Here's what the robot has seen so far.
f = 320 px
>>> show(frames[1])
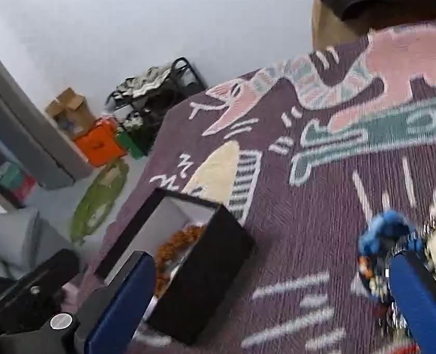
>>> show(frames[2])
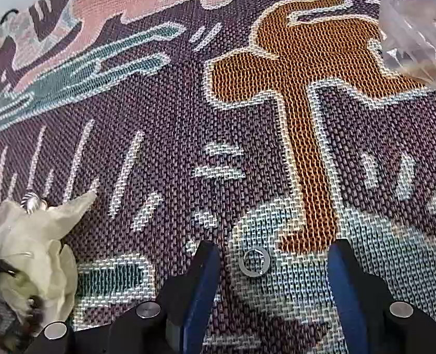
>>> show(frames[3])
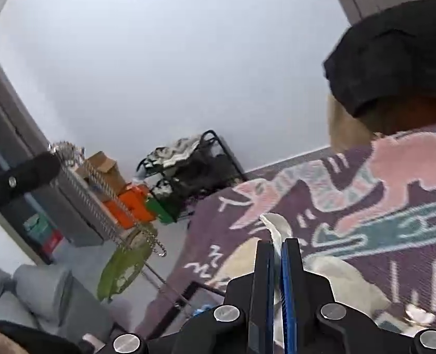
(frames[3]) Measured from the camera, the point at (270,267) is ten centimetres away.
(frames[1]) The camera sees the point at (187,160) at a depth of forty-six centimetres.
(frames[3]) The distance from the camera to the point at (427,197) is thirty-five centimetres.
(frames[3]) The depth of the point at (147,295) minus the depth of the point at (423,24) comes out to one hundred thirty-seven centimetres.
